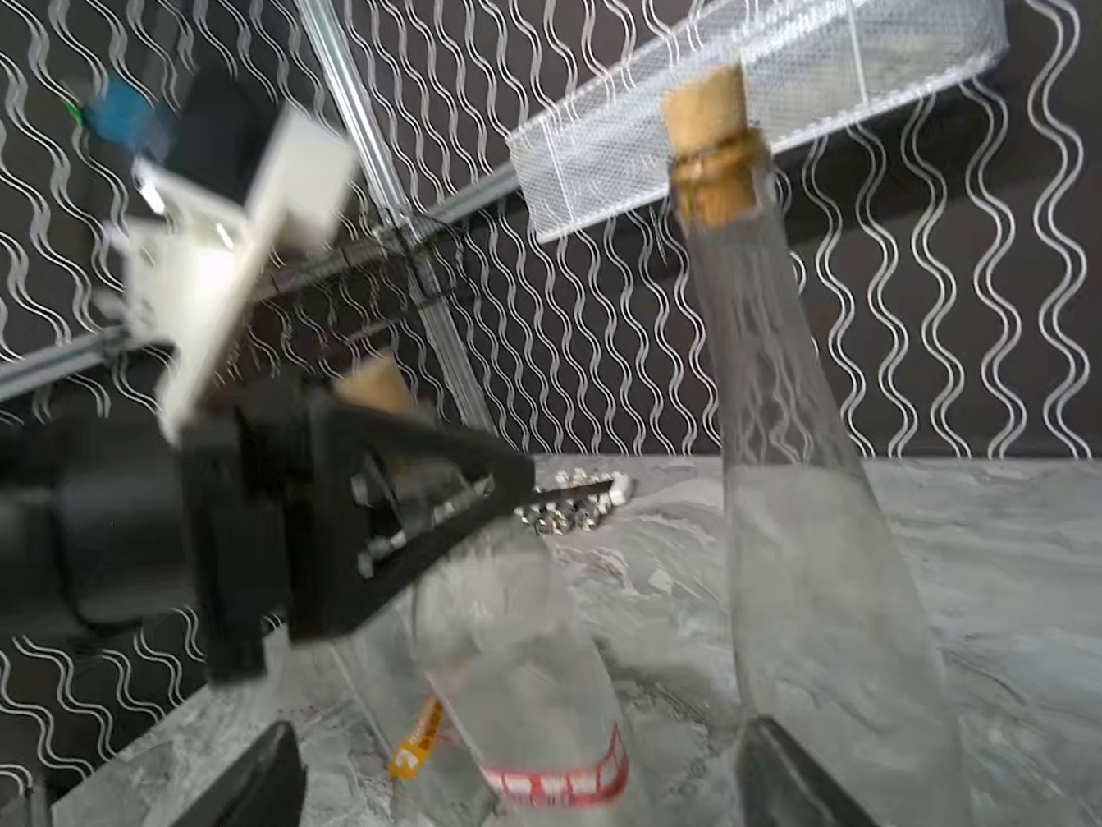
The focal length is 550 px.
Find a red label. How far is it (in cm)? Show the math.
Pixel: (584, 787)
Opposite edges: (500, 797), (628, 759)
Apparent size = sqrt((628 - 500)^2 + (797 - 759)^2) = 134 px
Real size: about 5.3 cm
Depth = focal length * real size / apparent size = 550 * 5.3 / 134 = 21.8 cm
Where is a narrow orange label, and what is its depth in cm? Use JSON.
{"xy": [414, 749], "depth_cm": 33.9}
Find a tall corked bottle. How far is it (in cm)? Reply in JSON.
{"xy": [836, 650], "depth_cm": 17.8}
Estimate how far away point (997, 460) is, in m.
0.497
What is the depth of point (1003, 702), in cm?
31.9
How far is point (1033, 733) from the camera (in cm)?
29.8
